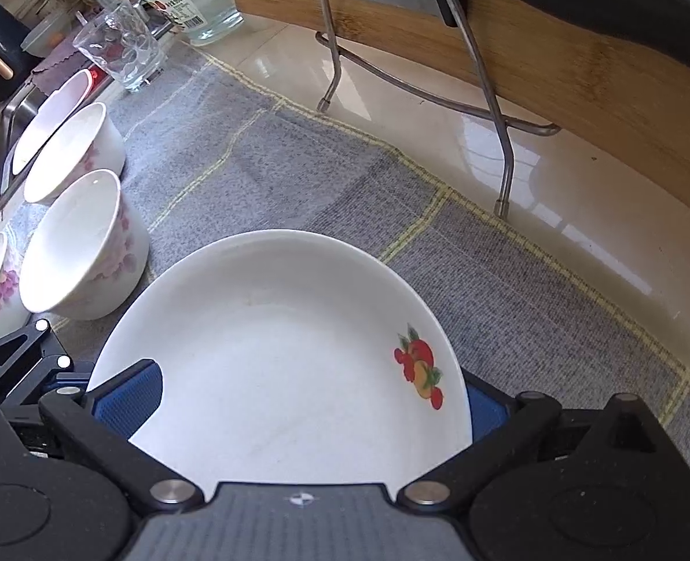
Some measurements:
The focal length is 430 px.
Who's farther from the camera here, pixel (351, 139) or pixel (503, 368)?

pixel (351, 139)

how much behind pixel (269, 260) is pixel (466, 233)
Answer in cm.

3.4 cm

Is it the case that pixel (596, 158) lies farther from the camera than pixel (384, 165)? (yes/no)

no

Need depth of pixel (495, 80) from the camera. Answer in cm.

15.4 cm

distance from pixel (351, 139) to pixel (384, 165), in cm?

3.5 cm

